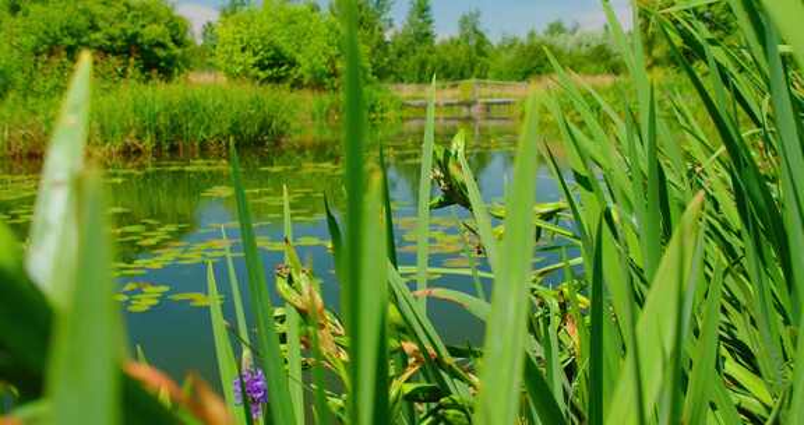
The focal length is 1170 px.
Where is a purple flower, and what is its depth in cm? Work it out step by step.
Pixel: (251, 390)
Opposite edges: (247, 369), (257, 417)
Apparent size = √((257 - 247)² + (417 - 369)²) = 49 px
Real size ≈ 6.0 cm
Distance from the camera = focal length × real size / apparent size = 1170 × 6.0 / 49 = 143.3 cm
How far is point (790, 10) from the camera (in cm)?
143.2
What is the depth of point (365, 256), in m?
1.42
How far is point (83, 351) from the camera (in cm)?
141.1
